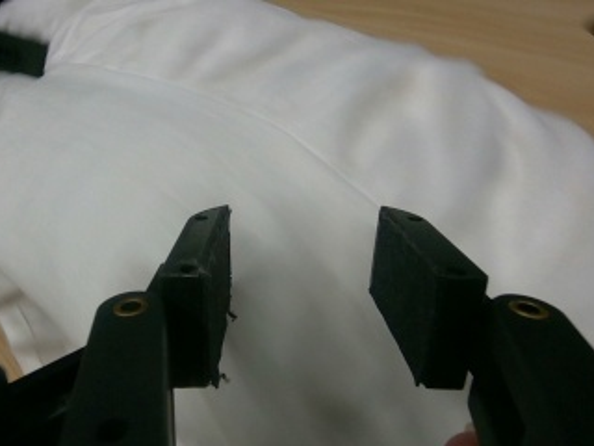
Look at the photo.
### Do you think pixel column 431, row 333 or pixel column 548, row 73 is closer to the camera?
pixel column 431, row 333

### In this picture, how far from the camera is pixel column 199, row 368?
approximately 0.077 m

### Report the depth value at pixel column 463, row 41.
approximately 0.314 m

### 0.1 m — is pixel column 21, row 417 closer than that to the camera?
yes

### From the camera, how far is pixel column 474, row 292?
approximately 0.074 m

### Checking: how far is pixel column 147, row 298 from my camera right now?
approximately 0.071 m

